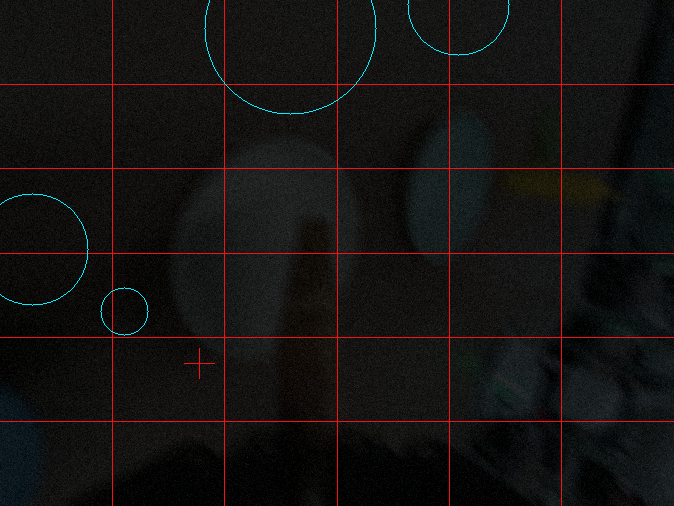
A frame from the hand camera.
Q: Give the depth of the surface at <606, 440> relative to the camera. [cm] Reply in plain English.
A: 85.3 cm or so.
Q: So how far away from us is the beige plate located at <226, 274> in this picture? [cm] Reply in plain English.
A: Around 36.2 cm.
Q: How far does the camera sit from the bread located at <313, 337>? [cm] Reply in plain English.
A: Roughly 12.1 cm.
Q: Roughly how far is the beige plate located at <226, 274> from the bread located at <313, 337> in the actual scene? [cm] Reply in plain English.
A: Somewhere around 25.9 cm.
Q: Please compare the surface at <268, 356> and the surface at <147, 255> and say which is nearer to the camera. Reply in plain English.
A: The nearer one is the surface at <147, 255>.
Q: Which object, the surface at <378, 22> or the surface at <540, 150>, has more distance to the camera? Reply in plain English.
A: The surface at <540, 150>, I'd say.
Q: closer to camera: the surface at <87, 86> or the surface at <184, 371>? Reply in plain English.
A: Closer: the surface at <87, 86>
